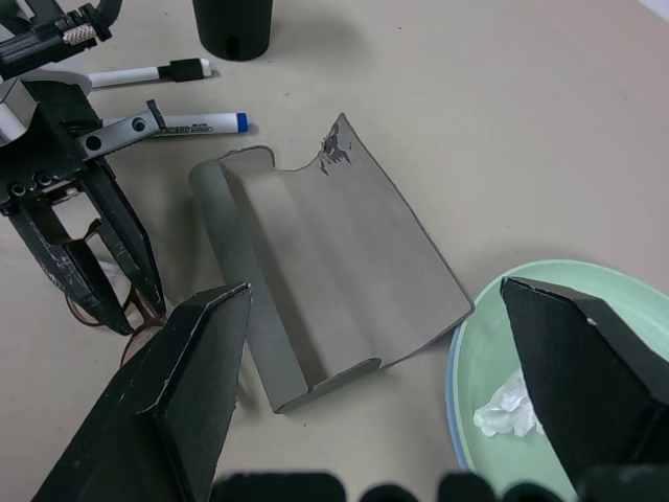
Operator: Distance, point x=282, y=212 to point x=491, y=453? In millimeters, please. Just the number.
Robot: 174
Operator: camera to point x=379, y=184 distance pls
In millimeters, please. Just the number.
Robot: 254
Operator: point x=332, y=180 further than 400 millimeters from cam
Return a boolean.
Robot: False
